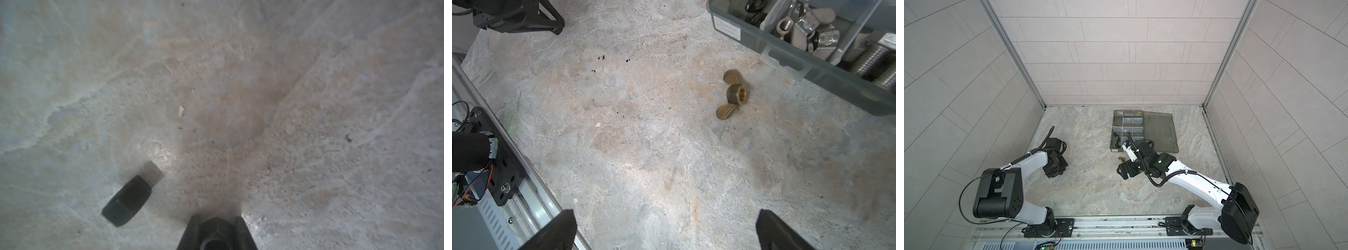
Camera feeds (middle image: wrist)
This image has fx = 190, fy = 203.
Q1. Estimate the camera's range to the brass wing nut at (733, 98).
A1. 212 mm

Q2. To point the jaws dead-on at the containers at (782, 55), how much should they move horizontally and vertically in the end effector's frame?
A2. 116 mm to the right and 52 mm up

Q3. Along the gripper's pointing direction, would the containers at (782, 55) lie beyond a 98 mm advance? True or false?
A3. true

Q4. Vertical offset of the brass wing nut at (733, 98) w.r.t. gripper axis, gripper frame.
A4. 5 mm up

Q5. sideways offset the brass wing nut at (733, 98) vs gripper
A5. 79 mm to the right

